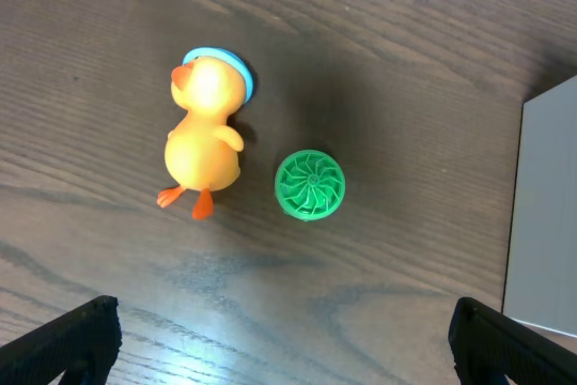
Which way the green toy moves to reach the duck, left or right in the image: left.
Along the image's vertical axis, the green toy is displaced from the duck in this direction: down.
